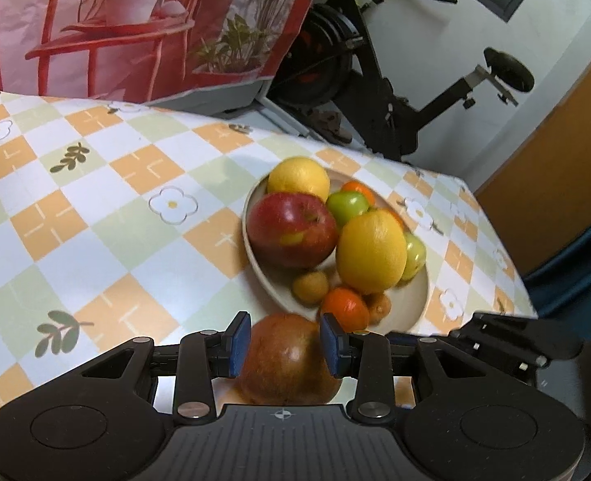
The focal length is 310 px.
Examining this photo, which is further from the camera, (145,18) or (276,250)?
(145,18)

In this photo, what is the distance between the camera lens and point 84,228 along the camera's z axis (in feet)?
0.649

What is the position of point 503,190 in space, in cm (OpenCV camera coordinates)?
(58.9, -14.3, 71.5)

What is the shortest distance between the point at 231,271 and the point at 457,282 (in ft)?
0.933

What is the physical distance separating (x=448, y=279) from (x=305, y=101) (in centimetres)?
112.4

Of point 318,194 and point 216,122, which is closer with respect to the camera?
point 318,194

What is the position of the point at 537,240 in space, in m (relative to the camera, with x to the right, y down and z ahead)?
(0.714, -0.004, 0.694)

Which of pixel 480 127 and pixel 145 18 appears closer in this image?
pixel 145 18

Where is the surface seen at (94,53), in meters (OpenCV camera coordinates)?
(-0.440, -0.422, 0.477)

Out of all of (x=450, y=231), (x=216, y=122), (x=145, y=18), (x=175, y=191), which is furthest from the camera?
(x=145, y=18)

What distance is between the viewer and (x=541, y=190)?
63.5cm

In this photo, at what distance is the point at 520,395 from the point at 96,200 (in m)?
0.285

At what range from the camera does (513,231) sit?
73.8cm

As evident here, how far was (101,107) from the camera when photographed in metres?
0.284

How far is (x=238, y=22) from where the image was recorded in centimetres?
75.5

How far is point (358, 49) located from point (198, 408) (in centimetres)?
126.1

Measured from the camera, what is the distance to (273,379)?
14.2 cm

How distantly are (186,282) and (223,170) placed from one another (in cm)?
13.1

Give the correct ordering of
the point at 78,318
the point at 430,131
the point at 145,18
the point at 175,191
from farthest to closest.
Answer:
the point at 430,131 > the point at 145,18 > the point at 175,191 > the point at 78,318

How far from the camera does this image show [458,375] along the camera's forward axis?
0.077 m

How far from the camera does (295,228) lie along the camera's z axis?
0.207 meters

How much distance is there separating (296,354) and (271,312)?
0.082m

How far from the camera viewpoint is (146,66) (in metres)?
0.630
